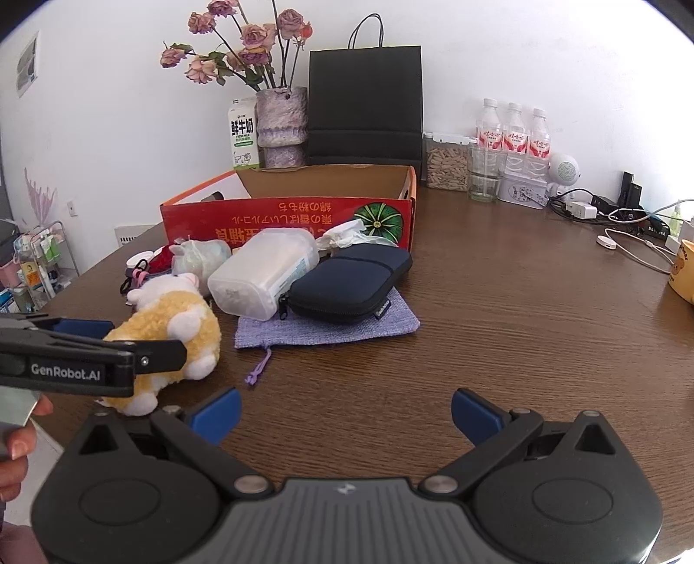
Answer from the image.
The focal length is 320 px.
Distance (the brown wooden table seen at 498,313, the plush toy seen at 173,321):
266 millimetres.
the surface at 587,316–the red cardboard box seen at 286,216 distance:
348 millimetres.
distance camera to the red cardboard box seen at 286,216:
351 millimetres.
measured depth of the brown wooden table seen at 498,313:
275 millimetres.
distance from the surface at 362,58 to the surface at 394,220:
498 millimetres.
Distance (the surface at 94,231, the surface at 246,489):
1703 millimetres.
nearer of the plush toy seen at 173,321 and the surface at 141,198:
The plush toy seen at 173,321.
farther one between the surface at 587,316 and the surface at 362,58:
The surface at 362,58.
